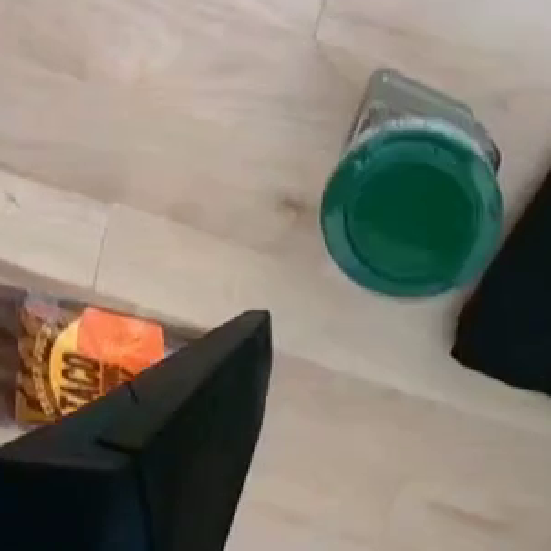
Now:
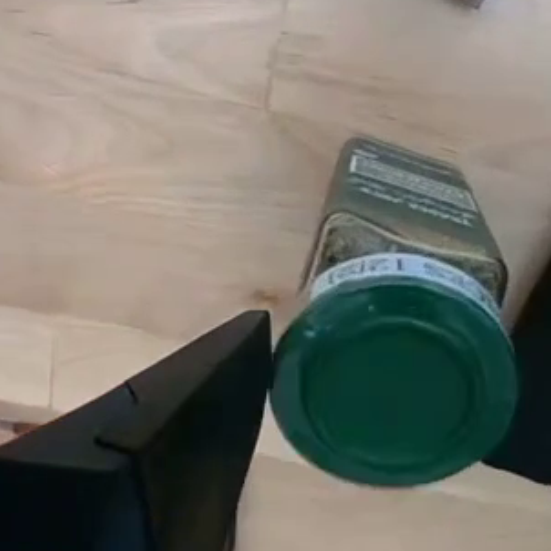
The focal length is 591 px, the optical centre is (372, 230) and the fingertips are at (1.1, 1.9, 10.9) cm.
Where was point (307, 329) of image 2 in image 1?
[356, 162]
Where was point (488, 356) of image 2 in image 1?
[485, 195]
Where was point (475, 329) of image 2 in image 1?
[477, 177]
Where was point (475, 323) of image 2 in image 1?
[477, 173]
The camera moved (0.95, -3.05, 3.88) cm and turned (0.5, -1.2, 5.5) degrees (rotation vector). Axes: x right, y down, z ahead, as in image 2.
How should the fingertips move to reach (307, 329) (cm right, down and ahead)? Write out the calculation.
Match in image 1: (356, 162)
Lens distortion: small
With the camera's turn undone = (356, 162) rotated by (-0.5, 1.2, -5.5) degrees = (362, 168)
Shift in y = 168 − 329 = -161 px
Pixels from centre = 168 − 230 = -62 px
Depth = (focal length × move down − pixels from centre × move ahead) ÷ shift = (591 × (-3.05) − (-62) × 3.88) ÷ (-161) = (-1802.55 − (-240.56)) ÷ (-161) = -1561.99 ÷ (-161) = 9.7 cm
Right of the camera = (x − centre x) × depth ÷ focal length = (307 − 372) × 9.7 ÷ 591 = -1.1 cm
Down from the camera = (y − centre y) × depth ÷ focal length = (329 − 230) × 9.7 ÷ 591 = 1.6 cm
Offset = (right, down, depth) − fingertips = (-1.1, 1.6, 9.7) − (1.1, 1.9, 10.9) = (-2.2, -0.3, -1.2) cm
Between the fingers? maybe
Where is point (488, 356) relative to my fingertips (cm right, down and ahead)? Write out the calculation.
Match in image 1: (485, 195)
Lens distortion: small
With the camera's turn undone = (485, 195) rotated by (-0.5, 1.2, -5.5) degrees = (494, 189)
Shift in y = 189 − 356 = -167 px
Pixels from centre = 189 − 230 = -41 px
Depth = (focal length × move down − pixels from centre × move ahead) ÷ shift = (591 × (-3.05) − (-41) × 3.88) ÷ (-167) = (-1802.55 − (-159.08)) ÷ (-167) = -1643.47 ÷ (-167) = 9.8 cm
Right of the camera = (x − centre x) × depth ÷ focal length = (488 − 372) × 9.8 ÷ 591 = 1.9 cm
Down from the camera = (y − centre y) × depth ÷ focal length = (356 − 230) × 9.8 ÷ 591 = 2.1 cm
Offset = (right, down, depth) − fingertips = (1.9, 2.1, 9.8) − (1.1, 1.9, 10.9) = (0.8, 0.2, -1.1) cm
Between the fingers? yes
